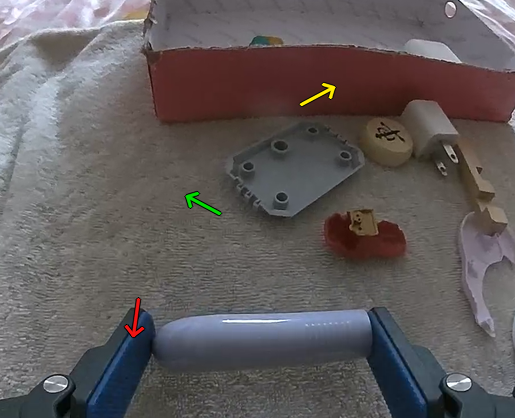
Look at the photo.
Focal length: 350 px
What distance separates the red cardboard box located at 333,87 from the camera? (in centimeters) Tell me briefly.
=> The camera is 18.9 cm from the red cardboard box located at 333,87.
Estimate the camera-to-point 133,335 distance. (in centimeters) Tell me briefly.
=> Roughly 9.6 cm.
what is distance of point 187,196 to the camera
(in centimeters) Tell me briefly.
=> Maybe 16.5 cm.
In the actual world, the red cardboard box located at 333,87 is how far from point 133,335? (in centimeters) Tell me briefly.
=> About 16.2 cm.
